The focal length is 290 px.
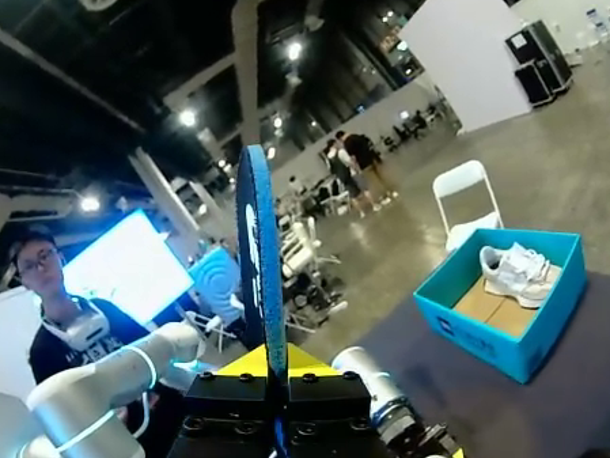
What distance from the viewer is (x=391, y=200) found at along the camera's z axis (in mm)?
5142

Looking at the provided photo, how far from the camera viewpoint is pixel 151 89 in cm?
453.8

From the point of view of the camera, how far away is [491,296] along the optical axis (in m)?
0.656

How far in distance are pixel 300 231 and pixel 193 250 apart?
11.310ft

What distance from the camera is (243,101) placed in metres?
6.514

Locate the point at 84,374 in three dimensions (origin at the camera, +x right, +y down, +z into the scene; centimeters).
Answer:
(-31.7, 21.2, 28.5)

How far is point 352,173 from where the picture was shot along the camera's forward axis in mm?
5214

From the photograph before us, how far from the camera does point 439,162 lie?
509.5 centimetres

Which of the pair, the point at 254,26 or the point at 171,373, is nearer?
the point at 171,373

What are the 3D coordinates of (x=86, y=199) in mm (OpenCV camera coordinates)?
(-4838, -730, 5001)

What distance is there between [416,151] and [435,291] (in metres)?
6.011

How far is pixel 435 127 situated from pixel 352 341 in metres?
5.879

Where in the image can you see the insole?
[258, 246]

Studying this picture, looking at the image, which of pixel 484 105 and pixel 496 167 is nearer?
pixel 496 167

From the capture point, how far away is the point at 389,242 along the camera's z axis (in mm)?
3641

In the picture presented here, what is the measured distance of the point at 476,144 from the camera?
4.388 m

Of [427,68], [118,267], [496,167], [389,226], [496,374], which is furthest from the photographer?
[427,68]

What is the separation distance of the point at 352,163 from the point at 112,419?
5.236 meters
